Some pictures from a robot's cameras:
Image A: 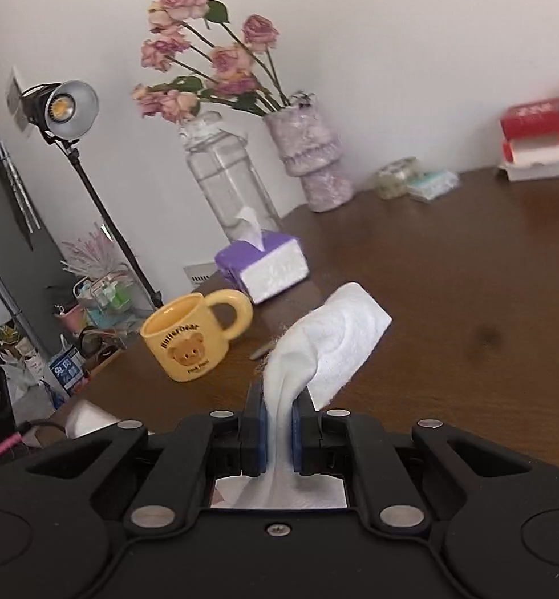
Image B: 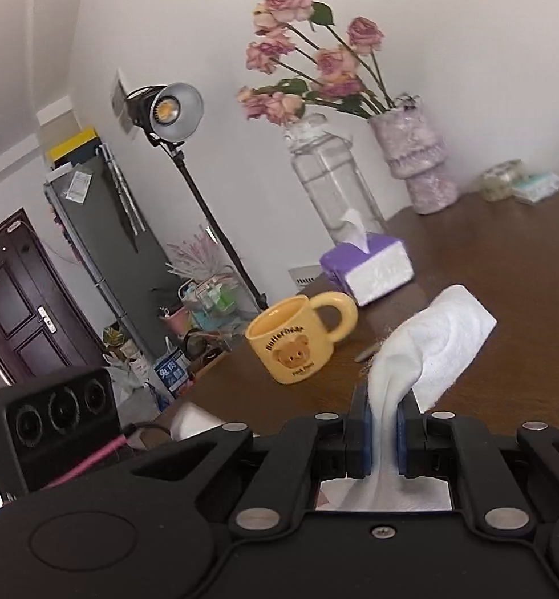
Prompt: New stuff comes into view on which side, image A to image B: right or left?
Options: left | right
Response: left

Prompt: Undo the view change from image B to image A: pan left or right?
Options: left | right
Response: left

